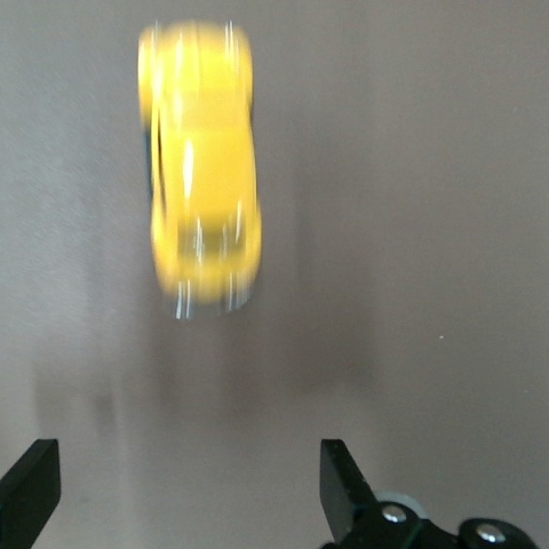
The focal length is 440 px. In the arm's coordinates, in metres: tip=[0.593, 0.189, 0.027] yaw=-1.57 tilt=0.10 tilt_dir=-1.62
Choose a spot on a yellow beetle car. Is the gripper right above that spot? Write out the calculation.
Yellow beetle car: pixel (196, 73)
Going straight down, the gripper lands at: (187, 405)
Offset right in the picture ~ 0.005 m
Offset up in the picture ~ 0.132 m
Picture right, in the arm's axes = (cos(yaw), sin(yaw)) = (cos(-1.57), sin(-1.57)) = (0.001, -1.000)
Picture up, in the arm's axes = (-sin(yaw), cos(yaw)) = (1.000, 0.001)
Move = offset right * picture right + offset up * picture up = 0.005 * (0.001, -1.000) + 0.132 * (1.000, 0.001) = (0.132, -0.005) m
Goal = tip + move = (0.593, 0.189) + (0.132, -0.005) = (0.725, 0.184) m
Length of the move = sqrt(0.132**2 + (-0.005)**2) = 0.132 m
Lined up (within 0.02 m)? 0.132 >= 0.02, so no
